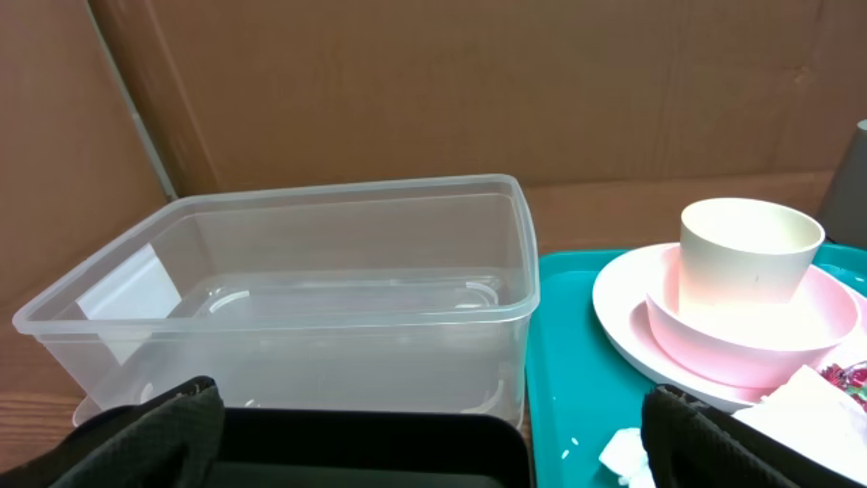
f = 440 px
Query: Would the horizontal pixel coordinate of the centre be larger than that of the cup?
Result: no
Query: As the wrist camera sees it, which direction, left or right, brings the gripper toward contact with the cup?
Result: right
